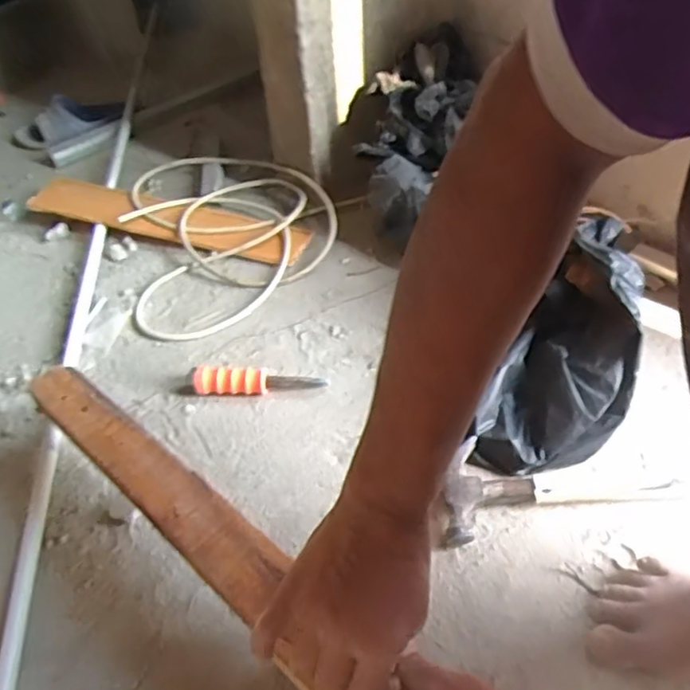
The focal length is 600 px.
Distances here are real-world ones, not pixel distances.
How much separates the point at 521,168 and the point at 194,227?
2.337 ft

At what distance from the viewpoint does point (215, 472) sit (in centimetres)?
66.3

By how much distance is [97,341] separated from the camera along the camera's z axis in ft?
2.641

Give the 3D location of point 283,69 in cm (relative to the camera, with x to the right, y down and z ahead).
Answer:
(-8.9, -39.6, 86.1)

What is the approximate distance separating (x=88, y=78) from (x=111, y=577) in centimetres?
131.0

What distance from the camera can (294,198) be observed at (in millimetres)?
1033

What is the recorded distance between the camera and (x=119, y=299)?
85.9 centimetres

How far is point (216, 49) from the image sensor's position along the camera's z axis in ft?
4.645

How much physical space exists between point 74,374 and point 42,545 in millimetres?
176

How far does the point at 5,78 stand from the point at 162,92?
0.368m

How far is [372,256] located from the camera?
93.4 cm

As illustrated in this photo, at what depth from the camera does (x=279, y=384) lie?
73.3 cm

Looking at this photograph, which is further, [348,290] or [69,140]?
[69,140]

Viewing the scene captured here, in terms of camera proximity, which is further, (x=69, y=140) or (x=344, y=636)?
(x=69, y=140)

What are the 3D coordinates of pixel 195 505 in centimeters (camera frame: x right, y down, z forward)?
(-13.1, 14.1, 52.5)

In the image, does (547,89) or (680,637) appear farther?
(680,637)

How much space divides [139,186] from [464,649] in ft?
2.977

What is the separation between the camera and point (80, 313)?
853mm

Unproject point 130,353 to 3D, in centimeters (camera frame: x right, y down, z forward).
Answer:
(-28.3, 1.1, 78.9)

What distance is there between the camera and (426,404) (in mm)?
367

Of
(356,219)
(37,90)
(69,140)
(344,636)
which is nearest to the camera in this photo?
(344,636)

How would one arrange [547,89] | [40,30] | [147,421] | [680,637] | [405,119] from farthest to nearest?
[40,30] → [405,119] → [147,421] → [680,637] → [547,89]

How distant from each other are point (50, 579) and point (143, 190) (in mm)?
721
